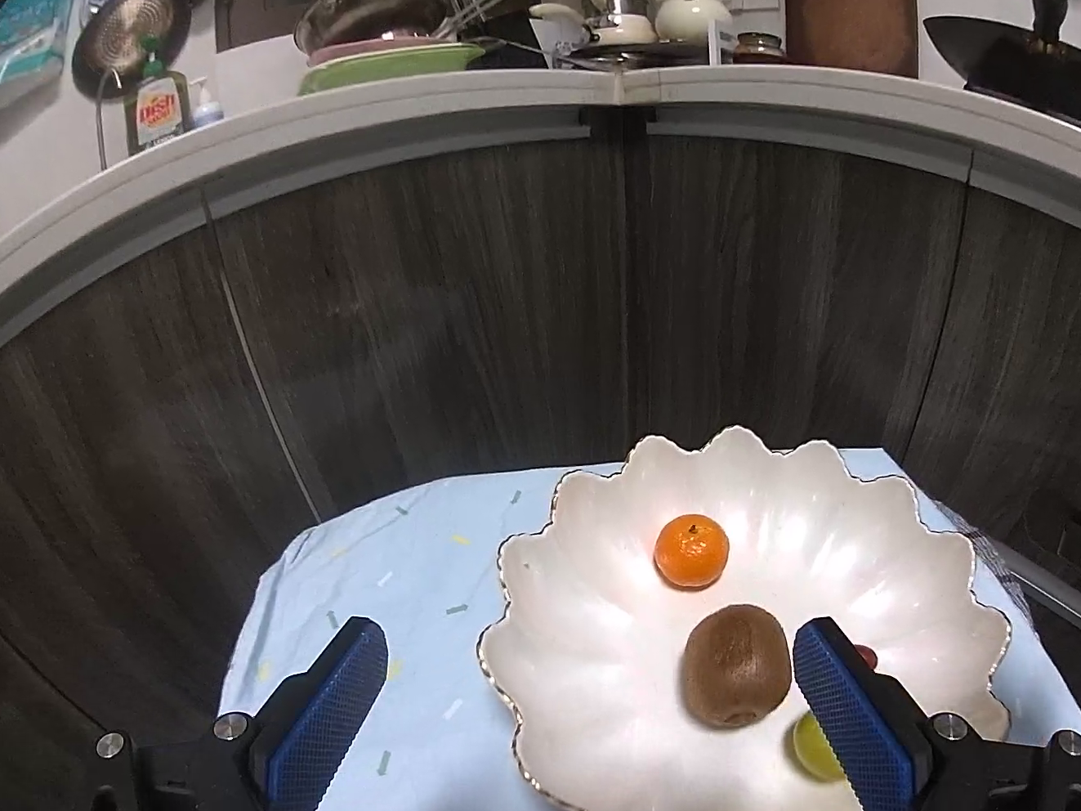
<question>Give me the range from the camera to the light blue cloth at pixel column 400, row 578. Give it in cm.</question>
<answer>Around 33 cm</answer>
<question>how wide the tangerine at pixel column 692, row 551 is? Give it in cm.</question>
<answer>Around 5 cm</answer>
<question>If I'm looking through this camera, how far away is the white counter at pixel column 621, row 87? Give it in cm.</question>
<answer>Around 42 cm</answer>
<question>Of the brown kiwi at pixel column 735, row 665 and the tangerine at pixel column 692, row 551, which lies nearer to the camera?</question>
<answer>The brown kiwi</answer>
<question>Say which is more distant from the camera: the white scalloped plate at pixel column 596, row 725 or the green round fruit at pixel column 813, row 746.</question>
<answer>The white scalloped plate</answer>
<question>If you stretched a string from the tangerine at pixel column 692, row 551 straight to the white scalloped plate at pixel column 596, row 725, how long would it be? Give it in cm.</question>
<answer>Around 12 cm</answer>
